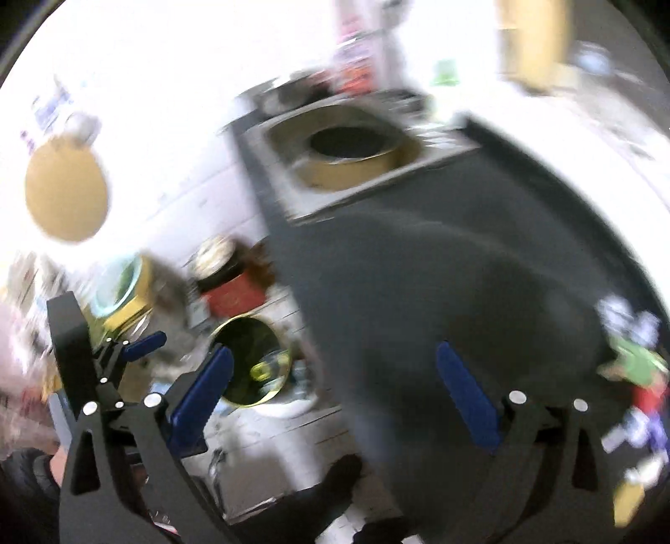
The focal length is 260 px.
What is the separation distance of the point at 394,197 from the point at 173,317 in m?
1.087

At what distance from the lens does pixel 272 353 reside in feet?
2.619

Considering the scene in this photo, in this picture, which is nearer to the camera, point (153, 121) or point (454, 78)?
point (454, 78)

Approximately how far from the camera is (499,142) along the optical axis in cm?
41.3

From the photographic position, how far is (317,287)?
1.089 ft

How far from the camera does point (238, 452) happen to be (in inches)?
33.50

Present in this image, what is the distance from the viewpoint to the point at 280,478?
0.774 m

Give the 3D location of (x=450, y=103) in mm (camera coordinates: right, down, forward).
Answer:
(252, -379, 434)

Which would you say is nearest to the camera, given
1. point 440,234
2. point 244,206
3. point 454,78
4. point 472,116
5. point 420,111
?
point 440,234

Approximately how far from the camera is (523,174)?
1.256ft

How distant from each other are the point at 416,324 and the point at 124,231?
3.888ft

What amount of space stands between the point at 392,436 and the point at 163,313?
1089mm

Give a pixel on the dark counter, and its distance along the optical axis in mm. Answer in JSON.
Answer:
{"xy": [440, 271], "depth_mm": 312}

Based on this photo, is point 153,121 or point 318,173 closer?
point 318,173

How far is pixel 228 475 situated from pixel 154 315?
2.522 feet

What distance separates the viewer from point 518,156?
386 millimetres

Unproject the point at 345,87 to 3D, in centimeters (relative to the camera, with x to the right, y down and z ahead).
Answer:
(2.7, -60.2, 66.4)

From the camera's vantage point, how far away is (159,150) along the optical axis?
69.3 centimetres
